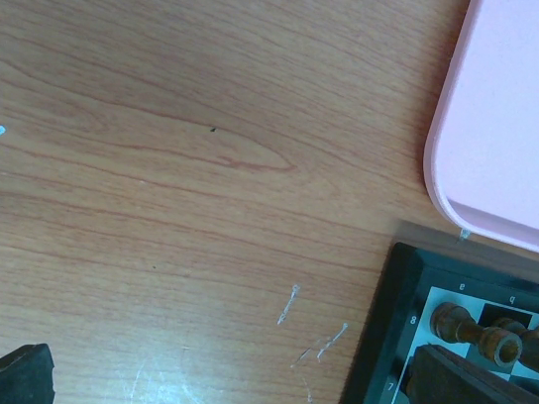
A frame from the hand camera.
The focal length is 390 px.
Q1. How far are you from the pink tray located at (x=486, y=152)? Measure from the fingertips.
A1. Roughly 16.6 cm

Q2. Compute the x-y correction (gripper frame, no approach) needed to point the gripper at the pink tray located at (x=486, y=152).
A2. Right by 12.1 cm, then up by 2.8 cm

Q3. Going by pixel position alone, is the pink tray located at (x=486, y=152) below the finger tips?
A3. No

